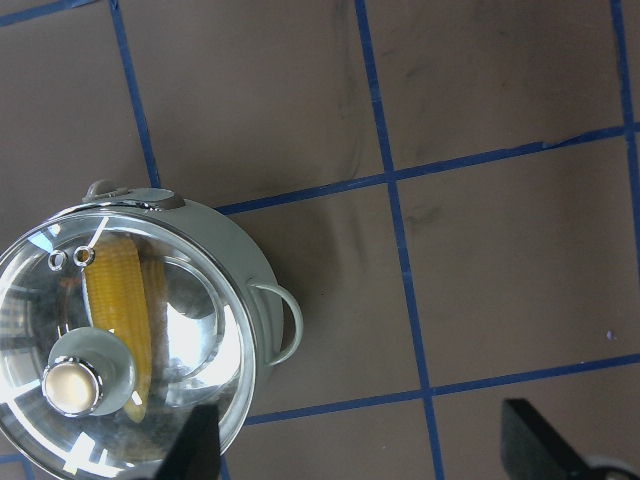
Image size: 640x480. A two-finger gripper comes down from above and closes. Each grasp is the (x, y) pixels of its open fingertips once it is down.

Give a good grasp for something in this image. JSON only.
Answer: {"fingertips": [[88, 312], [97, 417]]}

